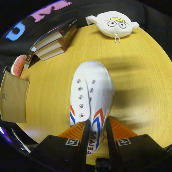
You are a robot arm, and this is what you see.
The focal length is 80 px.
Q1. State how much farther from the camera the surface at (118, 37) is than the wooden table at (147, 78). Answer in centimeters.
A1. 6.8

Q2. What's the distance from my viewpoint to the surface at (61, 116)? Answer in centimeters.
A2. 21.1

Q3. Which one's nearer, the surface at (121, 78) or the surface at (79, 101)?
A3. surface at (79, 101)

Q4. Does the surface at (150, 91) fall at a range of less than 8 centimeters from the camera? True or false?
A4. False

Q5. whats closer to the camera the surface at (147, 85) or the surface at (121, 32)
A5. surface at (147, 85)

